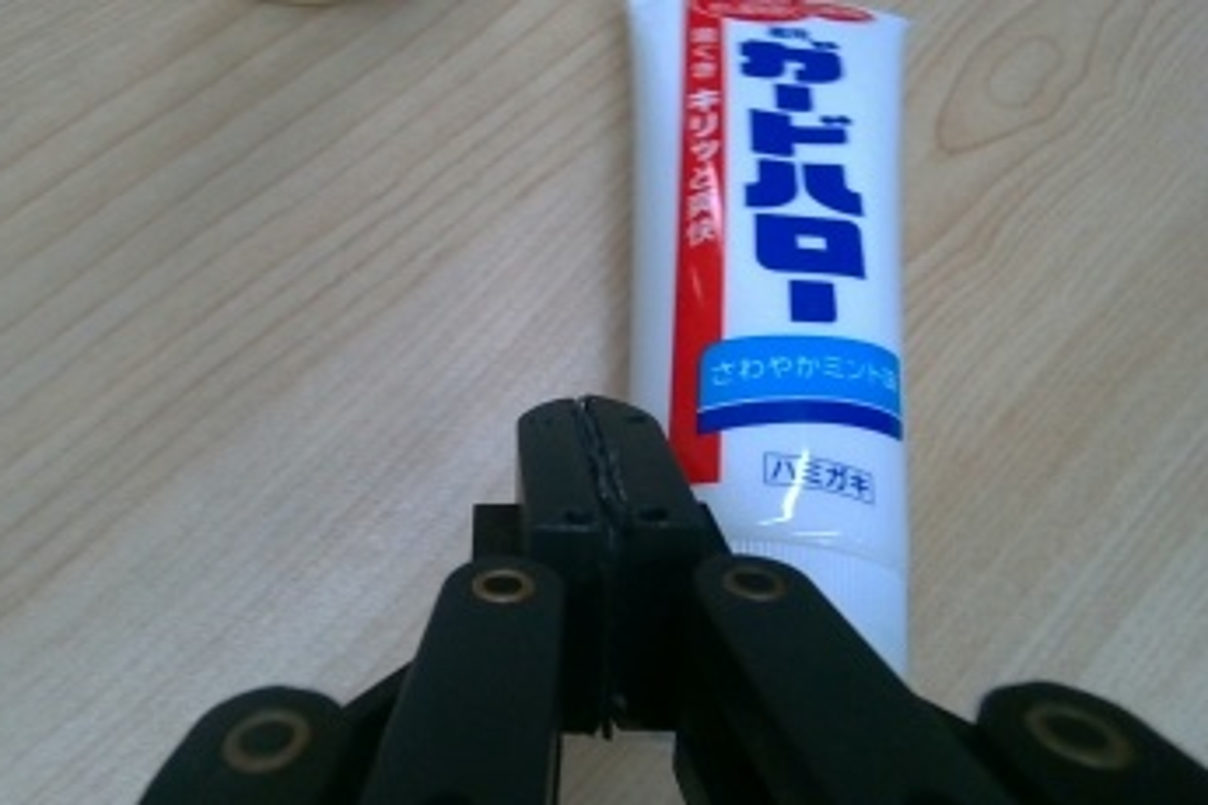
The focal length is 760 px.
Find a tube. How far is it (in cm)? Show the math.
Pixel: (793, 264)
Endpoints: (632, 337), (898, 337)
Span in pixels = 898 - 632 = 266 px
Real span: about 4.3 cm
Distance = focal length * real span / span in pixels = 760 * 4.3 / 266 = 12.3 cm
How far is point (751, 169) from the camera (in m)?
0.130
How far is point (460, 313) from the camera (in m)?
0.145
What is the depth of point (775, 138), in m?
0.132
